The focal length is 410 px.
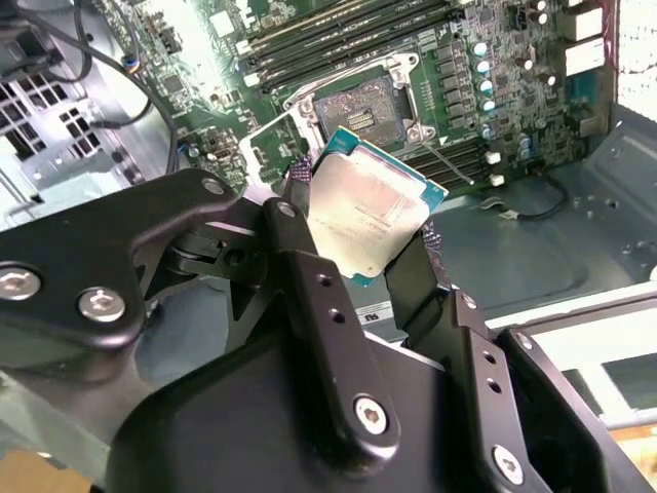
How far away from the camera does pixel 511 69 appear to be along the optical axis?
28.7cm

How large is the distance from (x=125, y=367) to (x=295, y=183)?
8.1cm

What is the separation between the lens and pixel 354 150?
0.447 feet

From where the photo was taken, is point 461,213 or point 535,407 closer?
point 535,407

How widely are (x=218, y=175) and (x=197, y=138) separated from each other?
0.03m

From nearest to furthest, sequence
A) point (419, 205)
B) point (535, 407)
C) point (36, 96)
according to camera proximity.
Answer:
1. point (535, 407)
2. point (419, 205)
3. point (36, 96)

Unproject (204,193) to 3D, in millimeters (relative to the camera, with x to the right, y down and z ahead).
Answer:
(-30, -12, 99)

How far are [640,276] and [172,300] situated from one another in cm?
35.5

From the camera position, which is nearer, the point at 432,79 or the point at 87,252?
the point at 87,252

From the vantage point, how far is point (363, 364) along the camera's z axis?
7.1cm

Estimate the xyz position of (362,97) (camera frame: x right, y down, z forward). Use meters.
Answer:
(0.026, -0.108, 0.298)

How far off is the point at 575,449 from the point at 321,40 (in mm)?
271

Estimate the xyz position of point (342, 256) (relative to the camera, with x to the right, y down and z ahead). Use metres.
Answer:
(0.006, 0.004, 0.150)

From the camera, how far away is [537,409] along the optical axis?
9.7 cm

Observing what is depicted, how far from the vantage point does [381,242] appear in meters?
0.15

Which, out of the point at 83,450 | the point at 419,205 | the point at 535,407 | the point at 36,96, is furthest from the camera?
the point at 36,96

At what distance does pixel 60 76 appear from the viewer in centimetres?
30.5

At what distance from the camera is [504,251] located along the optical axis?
0.28 metres

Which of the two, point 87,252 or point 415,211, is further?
point 415,211

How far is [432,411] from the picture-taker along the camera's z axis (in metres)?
0.08

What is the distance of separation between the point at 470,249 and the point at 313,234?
0.593ft

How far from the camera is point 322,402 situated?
0.205 feet

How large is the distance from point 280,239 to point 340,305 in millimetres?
25
